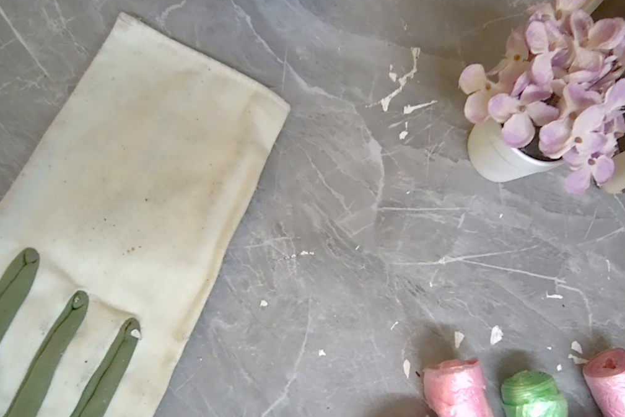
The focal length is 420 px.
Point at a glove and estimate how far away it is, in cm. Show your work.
Position in the image: (54, 321)
Opposite edges: (0, 202), (202, 306)
Size in pixels = √((202 - 0)² + (306 - 202)²) = 227 px
Actual size ≈ 13.3 cm
Distance from the camera = focal length · actual size / size in pixels = 420 · 13.3 / 227 = 24.6 cm
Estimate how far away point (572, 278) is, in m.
0.32
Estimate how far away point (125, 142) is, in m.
0.27
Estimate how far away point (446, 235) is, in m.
0.31
